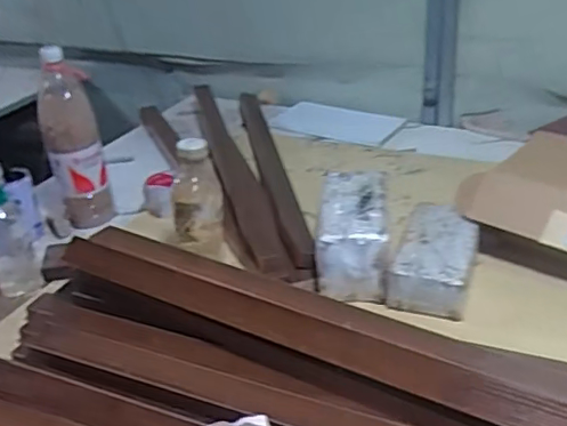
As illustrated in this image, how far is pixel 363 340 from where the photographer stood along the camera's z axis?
0.642m

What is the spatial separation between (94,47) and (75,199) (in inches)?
32.14

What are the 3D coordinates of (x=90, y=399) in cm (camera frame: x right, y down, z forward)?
(-20.3, 19.6, 67.8)

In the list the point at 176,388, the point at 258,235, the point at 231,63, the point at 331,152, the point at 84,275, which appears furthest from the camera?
the point at 231,63

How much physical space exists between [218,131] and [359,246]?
2.035ft

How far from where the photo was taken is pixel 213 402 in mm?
673

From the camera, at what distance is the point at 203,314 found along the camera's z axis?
2.390 ft

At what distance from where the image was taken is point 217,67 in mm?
1586

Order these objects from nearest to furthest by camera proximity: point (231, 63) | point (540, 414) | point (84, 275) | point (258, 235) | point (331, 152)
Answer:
point (540, 414) < point (84, 275) < point (258, 235) < point (331, 152) < point (231, 63)

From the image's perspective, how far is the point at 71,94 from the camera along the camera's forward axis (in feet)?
3.573

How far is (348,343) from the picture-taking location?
644mm

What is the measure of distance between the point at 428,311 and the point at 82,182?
2.015 feet

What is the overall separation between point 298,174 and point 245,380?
597 millimetres

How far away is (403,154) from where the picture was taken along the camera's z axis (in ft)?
4.144

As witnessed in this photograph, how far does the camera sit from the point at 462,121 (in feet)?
4.573

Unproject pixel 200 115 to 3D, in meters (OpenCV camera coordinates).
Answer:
(-0.195, -0.228, 1.503)

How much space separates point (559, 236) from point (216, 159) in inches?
27.14

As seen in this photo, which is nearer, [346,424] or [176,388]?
[346,424]

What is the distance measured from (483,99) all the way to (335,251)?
0.693 metres

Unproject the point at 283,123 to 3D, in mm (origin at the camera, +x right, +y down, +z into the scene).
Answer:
(0, -221, 1576)

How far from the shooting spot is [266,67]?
5.087 feet

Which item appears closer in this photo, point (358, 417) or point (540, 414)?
point (540, 414)

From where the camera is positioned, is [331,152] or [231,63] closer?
[331,152]
